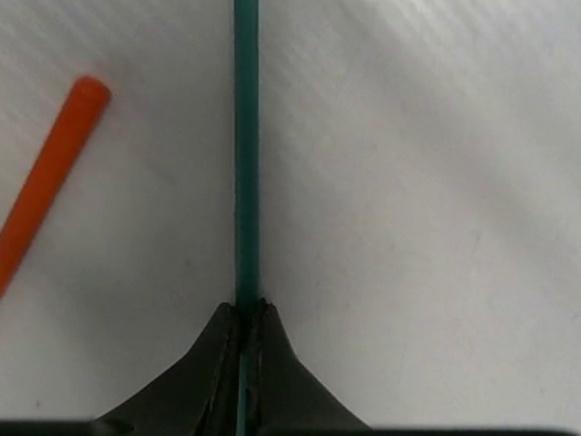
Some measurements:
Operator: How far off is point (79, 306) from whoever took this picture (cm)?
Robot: 14.6
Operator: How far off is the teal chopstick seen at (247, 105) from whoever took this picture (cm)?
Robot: 12.6
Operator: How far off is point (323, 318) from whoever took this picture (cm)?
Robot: 15.0
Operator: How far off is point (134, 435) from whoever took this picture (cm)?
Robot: 6.9
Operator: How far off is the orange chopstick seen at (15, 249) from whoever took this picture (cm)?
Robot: 13.8
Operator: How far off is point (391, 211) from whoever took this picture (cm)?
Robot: 13.7
